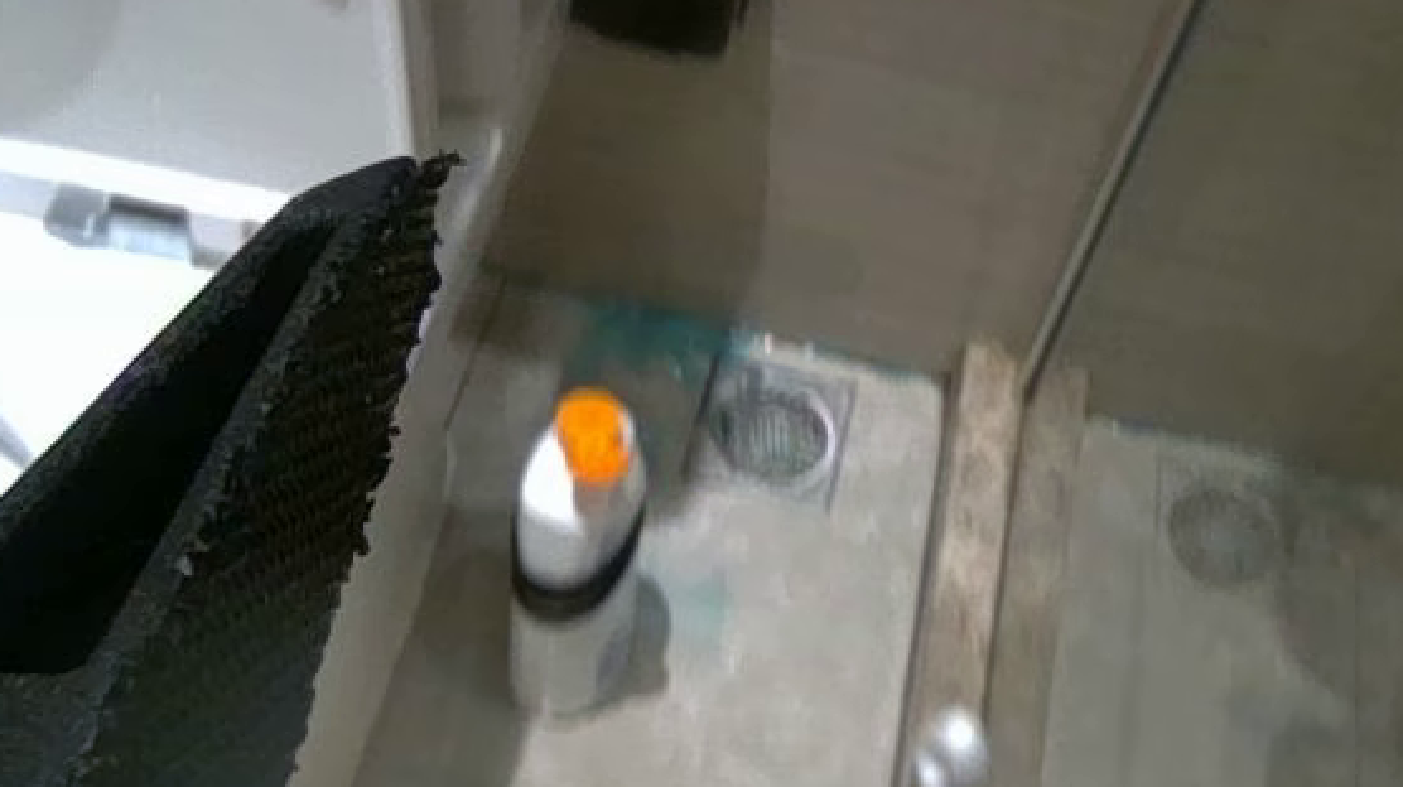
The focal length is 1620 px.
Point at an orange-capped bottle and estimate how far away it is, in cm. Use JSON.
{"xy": [574, 548], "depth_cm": 81.3}
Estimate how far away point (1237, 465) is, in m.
1.130
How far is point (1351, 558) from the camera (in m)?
1.102
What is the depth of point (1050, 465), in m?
1.078
